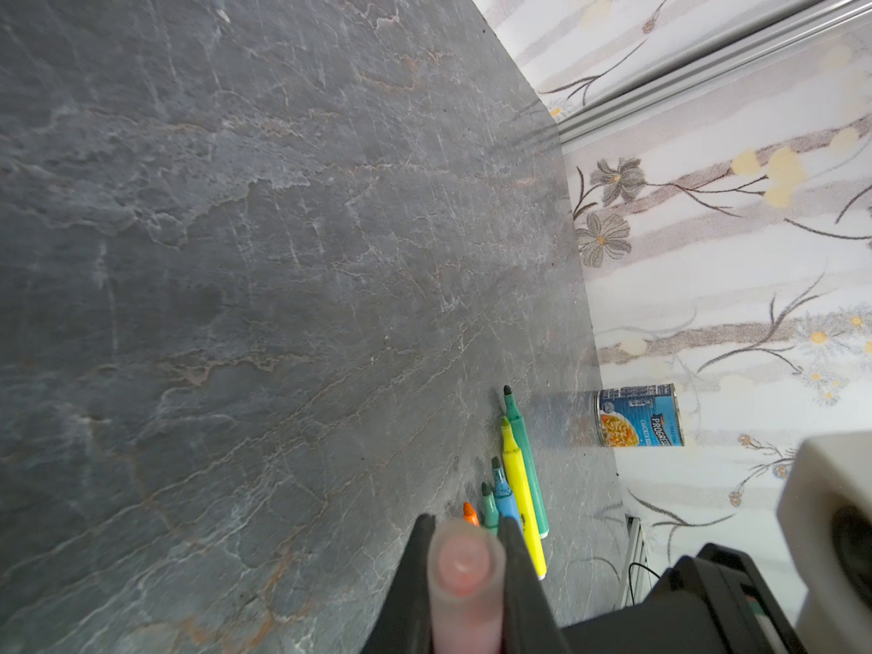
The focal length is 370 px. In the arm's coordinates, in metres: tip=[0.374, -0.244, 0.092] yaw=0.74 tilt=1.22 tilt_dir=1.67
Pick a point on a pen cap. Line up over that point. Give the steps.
Pen cap: at (465, 550)
Spot straight below the gripper: (465, 534)
Gap right in the picture ≈ -0.015 m
Gap up in the picture ≈ -0.001 m
Picture right, in the arm's axes = (cos(yaw), sin(yaw)) = (cos(0.74), sin(0.74)) = (0.738, 0.674)
Picture up, in the arm's axes = (-sin(yaw), cos(yaw)) = (-0.674, 0.738)
Move = gap right × picture right + gap up × picture up = -0.015 × (0.738, 0.674) + (-0.001) × (-0.674, 0.738) = (-0.010, -0.011) m
Target = tip + move = (0.374, -0.244) + (-0.010, -0.011) = (0.364, -0.255) m
Length of the move = √((-0.010)² + (-0.011)²) = 0.015 m
Lined up before moving (within 0.02 m)? 0.015 < 0.02, so yes
